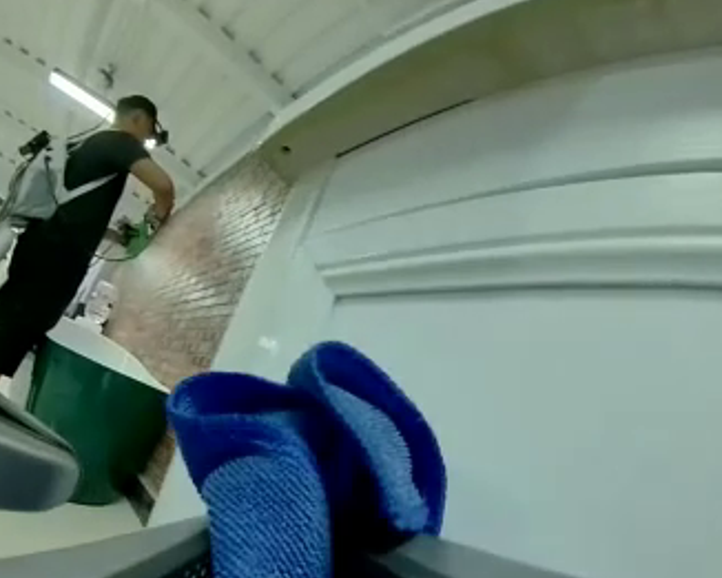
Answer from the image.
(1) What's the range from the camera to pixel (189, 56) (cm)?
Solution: around 202.6cm
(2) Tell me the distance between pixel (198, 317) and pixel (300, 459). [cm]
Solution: around 163.0cm
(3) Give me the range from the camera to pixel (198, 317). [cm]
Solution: around 151.0cm
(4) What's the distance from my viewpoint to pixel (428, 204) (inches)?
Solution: around 7.2in
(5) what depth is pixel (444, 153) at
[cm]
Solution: around 20.2cm
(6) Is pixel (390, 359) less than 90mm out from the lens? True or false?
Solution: false
